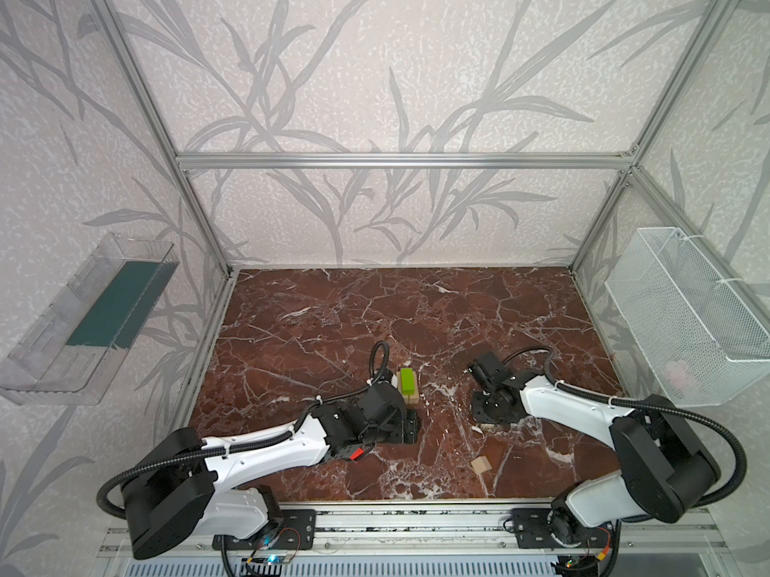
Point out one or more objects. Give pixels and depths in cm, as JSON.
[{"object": "small wood cube", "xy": [480, 465], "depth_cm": 82.9}, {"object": "pink object in basket", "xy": [674, 372], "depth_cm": 76.4}, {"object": "white wire basket", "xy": [714, 357], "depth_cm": 61.3}]
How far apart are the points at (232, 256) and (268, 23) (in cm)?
70.0
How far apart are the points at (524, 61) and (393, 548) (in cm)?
107.5
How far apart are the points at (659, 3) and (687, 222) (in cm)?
45.0
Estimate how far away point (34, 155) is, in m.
0.599
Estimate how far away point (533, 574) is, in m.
0.707
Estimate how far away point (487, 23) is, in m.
0.761
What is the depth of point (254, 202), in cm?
108.9
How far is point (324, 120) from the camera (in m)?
0.912
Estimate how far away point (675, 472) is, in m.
0.444
